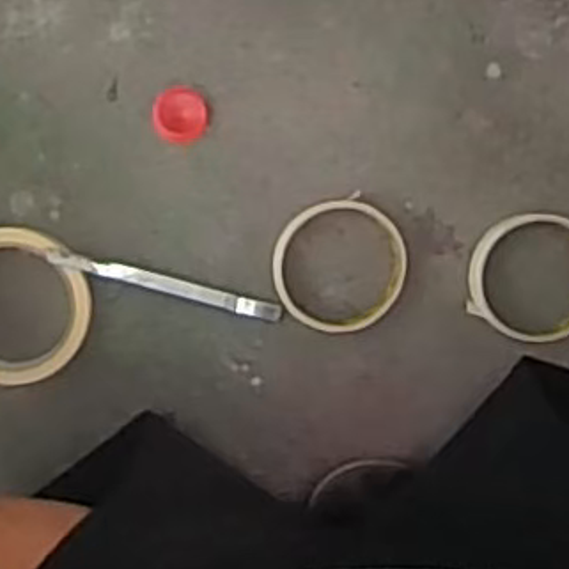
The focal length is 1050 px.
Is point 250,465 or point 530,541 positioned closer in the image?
point 530,541

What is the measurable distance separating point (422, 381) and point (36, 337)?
25.8 centimetres

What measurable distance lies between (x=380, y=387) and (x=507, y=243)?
12.9cm

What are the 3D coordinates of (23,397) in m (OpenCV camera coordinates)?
(-0.173, 0.075, 0.695)

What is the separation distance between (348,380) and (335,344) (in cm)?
2.6

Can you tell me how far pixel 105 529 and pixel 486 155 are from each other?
0.34 metres

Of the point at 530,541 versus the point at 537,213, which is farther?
the point at 537,213

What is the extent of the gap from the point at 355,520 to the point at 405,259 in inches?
6.79

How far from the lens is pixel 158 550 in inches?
25.48

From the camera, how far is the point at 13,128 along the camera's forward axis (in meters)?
0.67

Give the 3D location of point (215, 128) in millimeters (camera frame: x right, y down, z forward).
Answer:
(-45, -102, 689)

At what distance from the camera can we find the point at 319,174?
2.282ft

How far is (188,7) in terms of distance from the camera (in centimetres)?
67.6

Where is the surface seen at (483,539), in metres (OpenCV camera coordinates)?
(0.121, 0.156, 0.638)

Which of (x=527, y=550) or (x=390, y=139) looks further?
(x=390, y=139)

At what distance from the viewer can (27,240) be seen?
0.66 metres

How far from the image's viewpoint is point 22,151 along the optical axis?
2.220 feet

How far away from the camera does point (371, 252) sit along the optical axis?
2.314 feet

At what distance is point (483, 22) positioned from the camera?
0.69 m

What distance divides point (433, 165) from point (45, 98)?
0.26 meters

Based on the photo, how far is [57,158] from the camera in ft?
2.23
